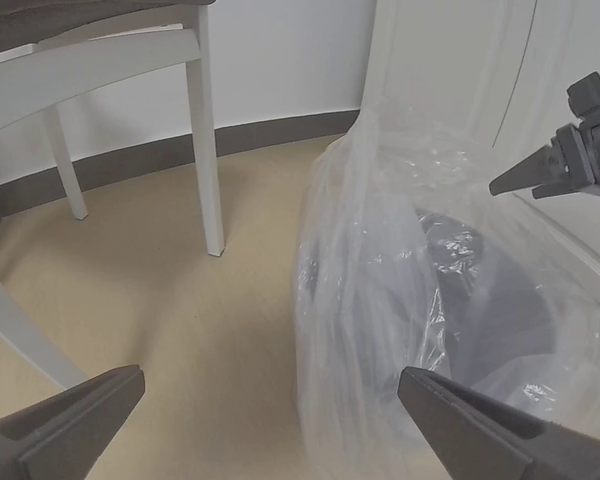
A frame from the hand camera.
How far is the spot at (383,60) from where the picture was taken?
Answer: 66.6 cm
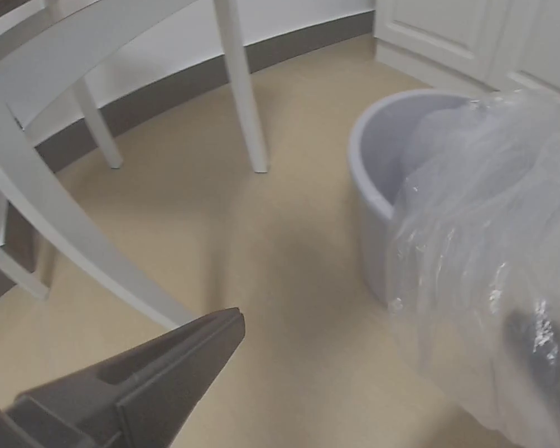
How far is the spot at (460,26) from where the picture was taken?
Answer: 49.2 cm
